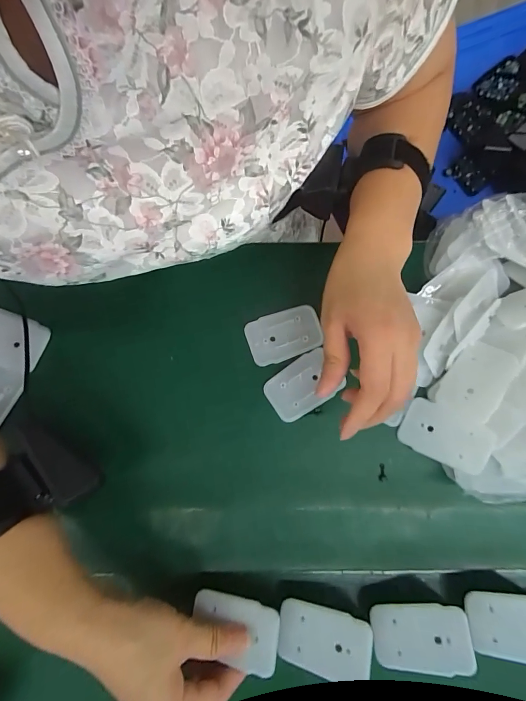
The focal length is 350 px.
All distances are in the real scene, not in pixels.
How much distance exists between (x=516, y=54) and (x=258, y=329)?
0.69 metres

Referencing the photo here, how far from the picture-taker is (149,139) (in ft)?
0.58

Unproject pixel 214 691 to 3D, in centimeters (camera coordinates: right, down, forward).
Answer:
(-3.2, 23.0, 23.8)

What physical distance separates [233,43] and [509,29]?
712mm

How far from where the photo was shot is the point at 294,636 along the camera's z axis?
267mm

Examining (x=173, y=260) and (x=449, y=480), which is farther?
(x=449, y=480)

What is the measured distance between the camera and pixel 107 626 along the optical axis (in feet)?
0.69

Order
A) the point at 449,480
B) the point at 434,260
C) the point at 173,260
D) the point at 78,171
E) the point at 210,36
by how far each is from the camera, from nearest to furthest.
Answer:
the point at 210,36
the point at 78,171
the point at 173,260
the point at 449,480
the point at 434,260

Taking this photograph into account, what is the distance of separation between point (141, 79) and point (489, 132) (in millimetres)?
670

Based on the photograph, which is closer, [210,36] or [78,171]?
[210,36]

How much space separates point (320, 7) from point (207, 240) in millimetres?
122

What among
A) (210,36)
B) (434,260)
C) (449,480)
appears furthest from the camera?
(434,260)

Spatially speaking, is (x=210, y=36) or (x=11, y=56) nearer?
(x=11, y=56)

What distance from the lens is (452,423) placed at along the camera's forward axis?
11.57 inches

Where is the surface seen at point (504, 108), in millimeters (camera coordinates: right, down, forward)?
(403, -403, 585)

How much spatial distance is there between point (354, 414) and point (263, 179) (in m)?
0.16

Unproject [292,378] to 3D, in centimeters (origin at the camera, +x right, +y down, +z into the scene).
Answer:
(2.7, 2.6, 32.3)

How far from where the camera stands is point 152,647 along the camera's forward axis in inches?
8.54

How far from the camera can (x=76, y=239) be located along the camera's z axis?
0.678 feet

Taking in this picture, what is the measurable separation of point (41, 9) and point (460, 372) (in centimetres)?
33.8

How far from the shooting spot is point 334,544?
295 millimetres

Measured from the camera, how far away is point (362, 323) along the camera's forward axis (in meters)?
0.23

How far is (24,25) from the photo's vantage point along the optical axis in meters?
0.12
